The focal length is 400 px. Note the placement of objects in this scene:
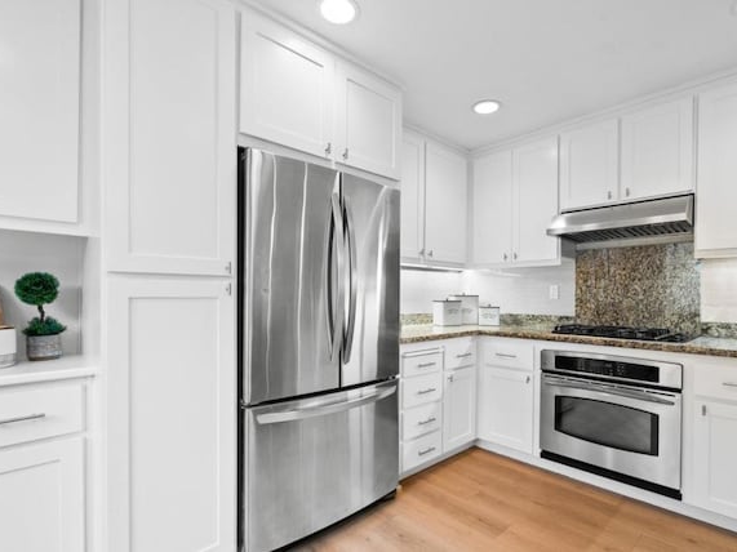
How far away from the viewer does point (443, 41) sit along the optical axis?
2.06m

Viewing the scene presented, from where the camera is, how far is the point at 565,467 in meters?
2.60

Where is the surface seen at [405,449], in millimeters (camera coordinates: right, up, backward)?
(238, -1090, -2508)

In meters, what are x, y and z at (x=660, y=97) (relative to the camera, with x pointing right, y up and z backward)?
(1.86, 1.14, -2.47)

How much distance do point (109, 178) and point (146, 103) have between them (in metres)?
0.32

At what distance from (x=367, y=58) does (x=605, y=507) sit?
2.87 metres

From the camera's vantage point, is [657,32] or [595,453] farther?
[595,453]

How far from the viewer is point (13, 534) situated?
1.33 metres

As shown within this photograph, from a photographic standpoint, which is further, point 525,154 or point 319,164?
point 525,154

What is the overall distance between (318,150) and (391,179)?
0.55 meters

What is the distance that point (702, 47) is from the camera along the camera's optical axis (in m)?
2.01

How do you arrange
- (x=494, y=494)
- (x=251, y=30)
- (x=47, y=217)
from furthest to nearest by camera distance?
(x=494, y=494)
(x=251, y=30)
(x=47, y=217)

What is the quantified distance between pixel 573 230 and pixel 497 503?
6.06ft

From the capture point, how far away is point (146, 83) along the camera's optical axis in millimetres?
1521

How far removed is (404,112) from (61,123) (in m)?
2.04

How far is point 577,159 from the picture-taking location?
2873 millimetres

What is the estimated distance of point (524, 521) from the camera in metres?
2.10

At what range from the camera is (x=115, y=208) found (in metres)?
1.47

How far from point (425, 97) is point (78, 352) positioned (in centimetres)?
240

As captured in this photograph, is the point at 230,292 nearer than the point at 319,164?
Yes

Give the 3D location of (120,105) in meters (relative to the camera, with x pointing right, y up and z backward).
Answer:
(-0.88, 0.61, -1.47)

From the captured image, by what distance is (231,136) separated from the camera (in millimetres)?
1721

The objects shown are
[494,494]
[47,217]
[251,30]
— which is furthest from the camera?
[494,494]
